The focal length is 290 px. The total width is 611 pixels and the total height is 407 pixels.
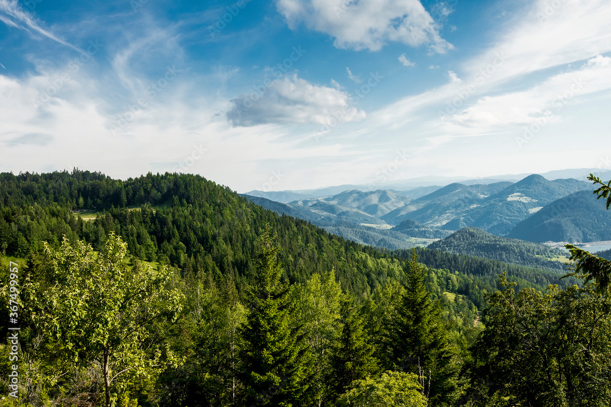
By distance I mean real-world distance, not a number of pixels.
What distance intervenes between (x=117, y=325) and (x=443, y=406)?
85.2 ft

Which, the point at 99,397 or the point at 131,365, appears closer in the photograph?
the point at 131,365

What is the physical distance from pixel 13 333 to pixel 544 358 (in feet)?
96.2

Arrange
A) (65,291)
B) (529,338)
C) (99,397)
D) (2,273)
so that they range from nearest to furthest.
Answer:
(65,291), (529,338), (99,397), (2,273)

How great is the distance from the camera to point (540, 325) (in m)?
17.5

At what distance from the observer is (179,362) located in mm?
16469

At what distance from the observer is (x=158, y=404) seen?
31.3 metres

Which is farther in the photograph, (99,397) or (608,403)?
(99,397)

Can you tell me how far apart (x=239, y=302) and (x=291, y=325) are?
26.8m

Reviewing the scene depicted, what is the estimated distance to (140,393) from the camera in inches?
1199

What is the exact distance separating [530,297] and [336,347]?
17.6m

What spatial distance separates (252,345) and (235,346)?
12966 millimetres

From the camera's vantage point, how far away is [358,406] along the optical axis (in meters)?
17.5

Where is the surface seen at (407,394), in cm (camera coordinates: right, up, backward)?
(604, -1128, -1722)

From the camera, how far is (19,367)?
2373cm

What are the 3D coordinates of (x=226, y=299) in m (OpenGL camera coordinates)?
(-16.68, -20.35, -61.53)

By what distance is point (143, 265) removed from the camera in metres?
16.8

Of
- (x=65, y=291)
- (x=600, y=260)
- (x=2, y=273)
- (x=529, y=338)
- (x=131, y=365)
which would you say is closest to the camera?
(x=600, y=260)

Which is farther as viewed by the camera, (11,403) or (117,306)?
(11,403)

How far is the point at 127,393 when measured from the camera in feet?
52.6

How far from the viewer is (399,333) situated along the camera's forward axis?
95.0 ft

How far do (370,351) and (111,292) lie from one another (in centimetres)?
2408

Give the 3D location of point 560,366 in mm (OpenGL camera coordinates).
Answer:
(14596, -9335, -16703)
